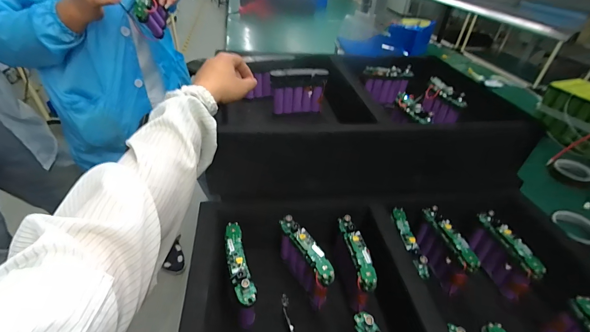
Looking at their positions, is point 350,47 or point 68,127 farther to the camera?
point 350,47

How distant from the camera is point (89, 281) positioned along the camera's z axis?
19.0 centimetres

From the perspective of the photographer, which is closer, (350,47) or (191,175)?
(191,175)

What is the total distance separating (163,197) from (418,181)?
0.403 m

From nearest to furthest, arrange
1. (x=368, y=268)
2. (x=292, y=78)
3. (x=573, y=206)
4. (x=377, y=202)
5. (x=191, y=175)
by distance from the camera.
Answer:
(x=191, y=175)
(x=368, y=268)
(x=377, y=202)
(x=292, y=78)
(x=573, y=206)

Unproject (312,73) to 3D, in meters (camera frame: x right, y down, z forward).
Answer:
(0.036, -0.189, 0.590)

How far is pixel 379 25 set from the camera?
1.140 m

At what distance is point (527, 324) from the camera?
1.352ft

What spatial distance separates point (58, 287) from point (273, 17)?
84.33 inches

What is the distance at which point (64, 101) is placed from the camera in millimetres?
687

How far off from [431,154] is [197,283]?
15.64 inches

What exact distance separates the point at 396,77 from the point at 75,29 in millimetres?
694

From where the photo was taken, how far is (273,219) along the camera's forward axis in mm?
482

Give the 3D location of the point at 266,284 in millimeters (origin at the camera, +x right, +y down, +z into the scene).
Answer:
(-44, 184, 447)

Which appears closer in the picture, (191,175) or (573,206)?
(191,175)

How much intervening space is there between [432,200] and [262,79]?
1.450 ft

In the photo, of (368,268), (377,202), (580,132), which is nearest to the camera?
(368,268)

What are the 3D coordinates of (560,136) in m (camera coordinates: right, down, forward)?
(0.774, -0.087, 0.841)

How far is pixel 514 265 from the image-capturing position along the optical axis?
425mm

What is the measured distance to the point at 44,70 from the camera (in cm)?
67.1

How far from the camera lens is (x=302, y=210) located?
48.7 cm

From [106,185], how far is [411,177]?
434 millimetres

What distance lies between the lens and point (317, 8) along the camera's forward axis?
2072 millimetres
